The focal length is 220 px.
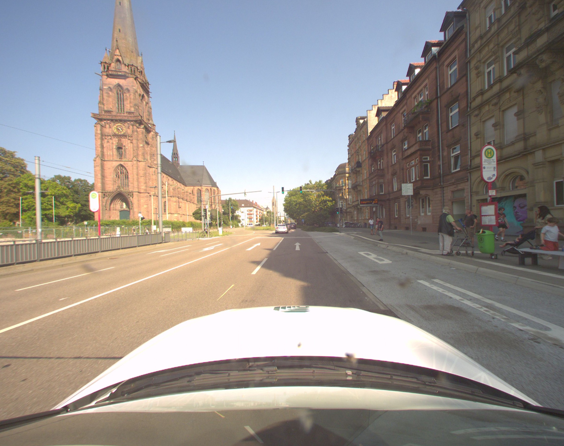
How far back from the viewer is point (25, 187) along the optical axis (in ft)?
150

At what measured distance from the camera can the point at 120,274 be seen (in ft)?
24.2

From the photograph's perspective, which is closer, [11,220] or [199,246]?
[199,246]

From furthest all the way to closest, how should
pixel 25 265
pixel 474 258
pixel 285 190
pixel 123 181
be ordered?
pixel 123 181, pixel 285 190, pixel 25 265, pixel 474 258

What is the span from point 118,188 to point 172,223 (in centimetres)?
1971

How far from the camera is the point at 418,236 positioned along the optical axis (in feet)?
55.0

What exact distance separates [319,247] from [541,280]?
976cm

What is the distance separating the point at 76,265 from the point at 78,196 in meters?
85.7

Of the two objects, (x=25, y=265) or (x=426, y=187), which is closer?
(x=25, y=265)

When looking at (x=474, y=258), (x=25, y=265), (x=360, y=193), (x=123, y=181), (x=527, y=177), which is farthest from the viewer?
(x=123, y=181)

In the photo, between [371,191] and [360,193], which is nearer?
[371,191]

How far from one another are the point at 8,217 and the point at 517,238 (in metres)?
75.2

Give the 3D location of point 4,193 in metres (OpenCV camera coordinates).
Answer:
(-55.39, -5.79, 45.29)

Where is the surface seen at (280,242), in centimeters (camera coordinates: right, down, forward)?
(-11, 153, 1745)

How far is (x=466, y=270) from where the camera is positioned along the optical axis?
5.78m

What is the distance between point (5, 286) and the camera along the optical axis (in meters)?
6.61

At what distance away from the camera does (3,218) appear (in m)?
45.1

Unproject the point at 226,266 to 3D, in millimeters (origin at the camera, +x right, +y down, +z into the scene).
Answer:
(-2002, 1559, 8001)

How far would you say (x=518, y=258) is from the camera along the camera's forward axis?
5664 mm

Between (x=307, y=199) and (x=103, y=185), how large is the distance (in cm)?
5753

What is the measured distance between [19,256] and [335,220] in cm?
6976

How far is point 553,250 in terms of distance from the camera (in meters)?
5.00

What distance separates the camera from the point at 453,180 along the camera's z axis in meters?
17.7
